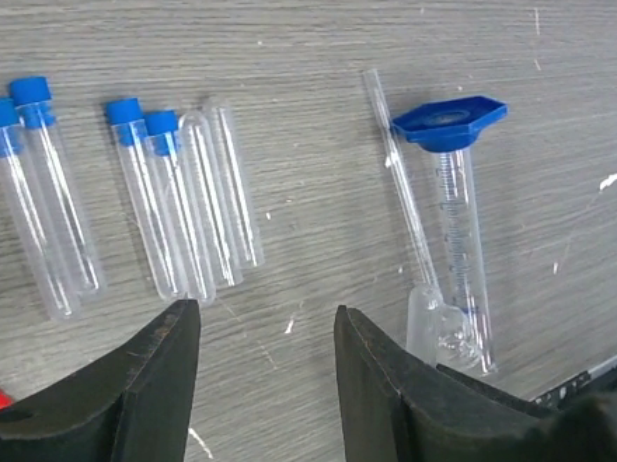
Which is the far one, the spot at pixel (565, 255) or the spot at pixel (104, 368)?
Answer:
the spot at pixel (565, 255)
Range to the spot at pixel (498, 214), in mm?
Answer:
364 mm
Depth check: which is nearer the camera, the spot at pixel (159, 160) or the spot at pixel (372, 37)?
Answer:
the spot at pixel (159, 160)
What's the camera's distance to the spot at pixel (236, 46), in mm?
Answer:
242 mm
